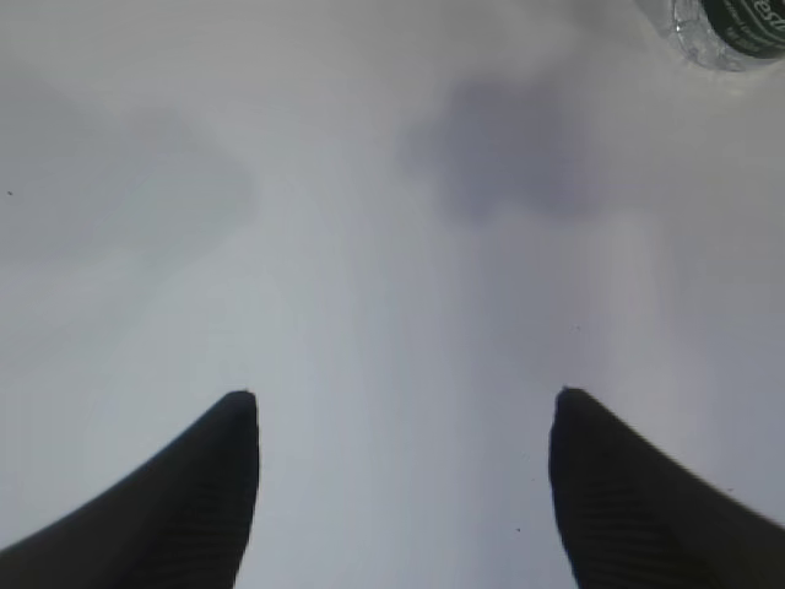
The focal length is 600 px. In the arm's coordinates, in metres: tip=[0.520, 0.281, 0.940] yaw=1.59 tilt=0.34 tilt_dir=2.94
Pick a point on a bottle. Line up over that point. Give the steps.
Bottle: pixel (731, 36)
Spot straight below the gripper: (372, 330)
Offset right in the picture ≈ 0.148 m
Offset up in the picture ≈ 0.129 m
Picture right, in the arm's axes = (cos(yaw), sin(yaw)) = (cos(1.59), sin(1.59)) = (-0.019, 1.000)
Picture up, in the arm's axes = (-sin(yaw), cos(yaw)) = (-1.000, -0.019)
Move = offset right · picture right + offset up · picture up = 0.148 · (-0.019, 1.000) + 0.129 · (-1.000, -0.019) = (-0.132, 0.146) m
New position = tip + move = (0.520, 0.281) + (-0.132, 0.146) = (0.388, 0.427) m
Distance to move = √((-0.132)² + 0.146²) = 0.197 m
Lined up before the move (within 0.02 m)? 0.197 ≥ 0.02, so no
